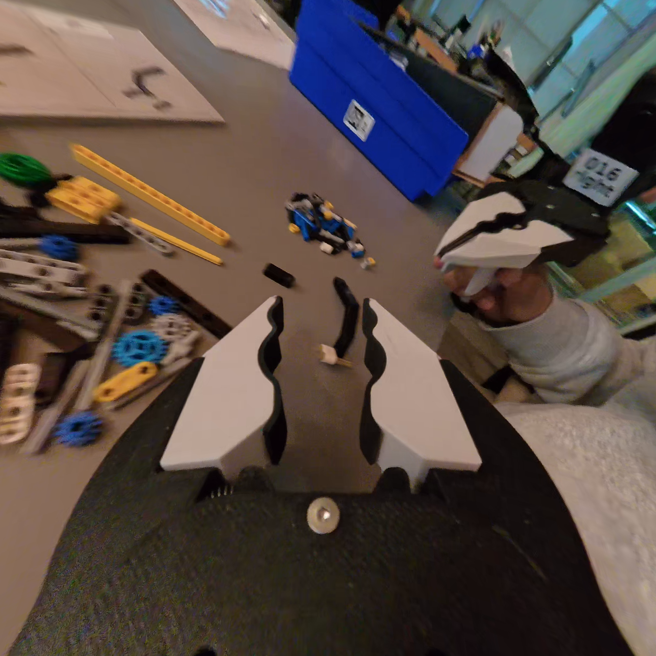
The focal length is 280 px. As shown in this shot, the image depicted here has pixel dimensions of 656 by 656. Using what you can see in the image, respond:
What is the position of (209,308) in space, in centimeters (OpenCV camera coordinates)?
(-7.4, -1.2, 17.2)

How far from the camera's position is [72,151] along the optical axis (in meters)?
0.18

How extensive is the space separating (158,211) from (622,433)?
35.4 cm

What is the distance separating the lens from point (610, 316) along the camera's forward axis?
3.50 meters

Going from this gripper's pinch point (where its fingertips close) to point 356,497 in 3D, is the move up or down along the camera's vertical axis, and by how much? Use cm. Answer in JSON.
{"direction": "down", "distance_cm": 4.7}

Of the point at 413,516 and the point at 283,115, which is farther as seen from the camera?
the point at 283,115

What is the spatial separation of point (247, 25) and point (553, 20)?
7123 millimetres

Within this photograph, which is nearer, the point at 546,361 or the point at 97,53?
the point at 97,53

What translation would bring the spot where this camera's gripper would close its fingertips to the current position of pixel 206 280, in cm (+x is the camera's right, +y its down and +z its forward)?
(-8.0, -1.7, 2.8)

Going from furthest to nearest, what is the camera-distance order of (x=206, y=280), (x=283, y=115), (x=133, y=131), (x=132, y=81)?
(x=283, y=115), (x=132, y=81), (x=133, y=131), (x=206, y=280)

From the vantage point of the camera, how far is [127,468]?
0.200 ft

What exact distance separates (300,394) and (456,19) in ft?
25.37

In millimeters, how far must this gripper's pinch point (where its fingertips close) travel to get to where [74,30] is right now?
326

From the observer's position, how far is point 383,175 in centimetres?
41.7

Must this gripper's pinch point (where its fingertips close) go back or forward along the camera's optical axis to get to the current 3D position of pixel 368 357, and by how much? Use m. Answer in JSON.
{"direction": "back", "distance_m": 0.038}

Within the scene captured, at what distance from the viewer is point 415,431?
70mm

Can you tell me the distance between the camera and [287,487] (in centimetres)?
14.3

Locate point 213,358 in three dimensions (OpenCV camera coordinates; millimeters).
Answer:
(-39, 10, 93)

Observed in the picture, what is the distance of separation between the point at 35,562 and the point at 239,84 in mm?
444

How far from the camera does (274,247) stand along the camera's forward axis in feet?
0.74

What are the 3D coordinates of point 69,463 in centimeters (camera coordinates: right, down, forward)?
(-10.3, 5.4, 11.0)

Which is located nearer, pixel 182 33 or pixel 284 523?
pixel 284 523

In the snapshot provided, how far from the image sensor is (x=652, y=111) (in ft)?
0.56

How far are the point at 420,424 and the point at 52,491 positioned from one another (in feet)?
0.45

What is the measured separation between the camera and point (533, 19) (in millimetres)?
4556

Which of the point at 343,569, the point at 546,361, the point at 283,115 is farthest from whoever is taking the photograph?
the point at 283,115

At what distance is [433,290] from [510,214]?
127 millimetres
